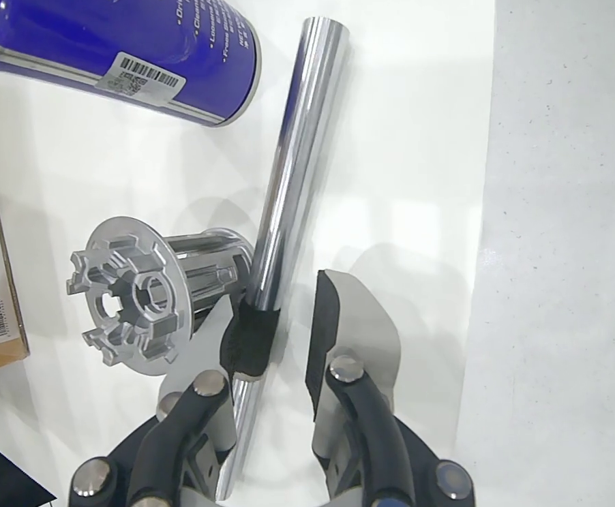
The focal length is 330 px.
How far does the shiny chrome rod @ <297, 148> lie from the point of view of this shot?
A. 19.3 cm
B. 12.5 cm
B
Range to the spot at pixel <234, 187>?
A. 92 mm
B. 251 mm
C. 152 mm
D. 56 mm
C
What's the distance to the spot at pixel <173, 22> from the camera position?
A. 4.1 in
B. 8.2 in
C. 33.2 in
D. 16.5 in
A
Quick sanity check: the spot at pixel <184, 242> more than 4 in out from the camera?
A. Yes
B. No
A
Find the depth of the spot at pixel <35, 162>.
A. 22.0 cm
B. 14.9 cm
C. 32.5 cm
A
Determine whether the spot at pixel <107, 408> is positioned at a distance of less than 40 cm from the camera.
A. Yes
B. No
A
